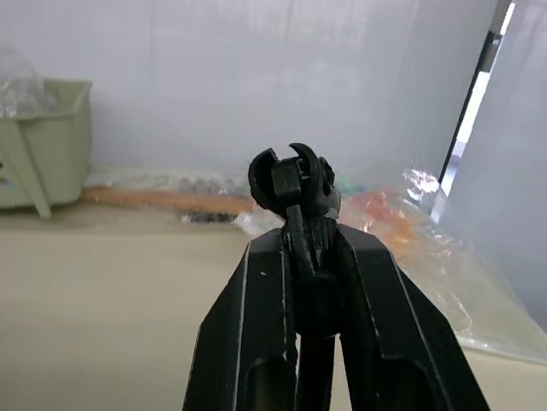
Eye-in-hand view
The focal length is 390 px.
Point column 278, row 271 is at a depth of 75 mm.
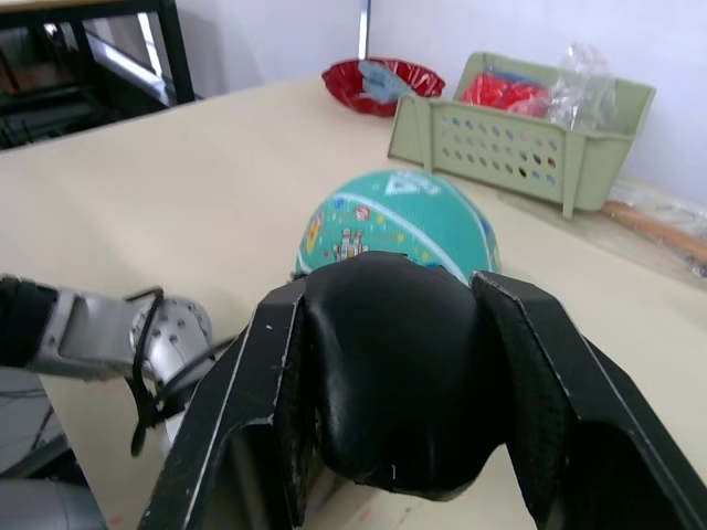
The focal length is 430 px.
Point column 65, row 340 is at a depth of 289 mm.
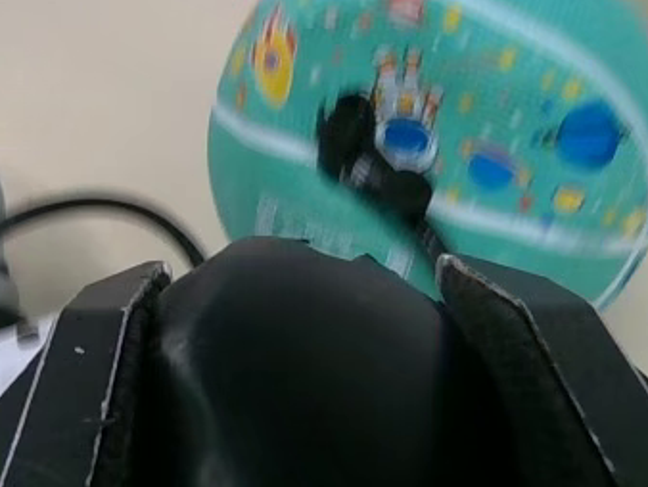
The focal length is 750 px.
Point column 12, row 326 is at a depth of 226 mm.
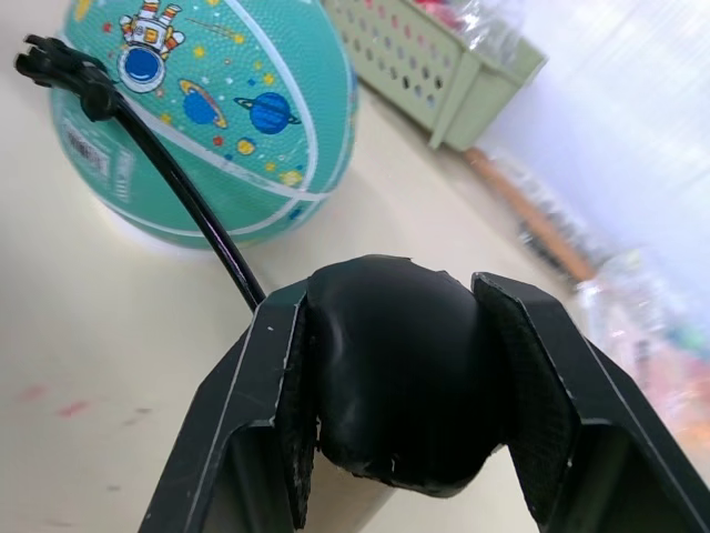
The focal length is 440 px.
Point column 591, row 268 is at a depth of 527 mm.
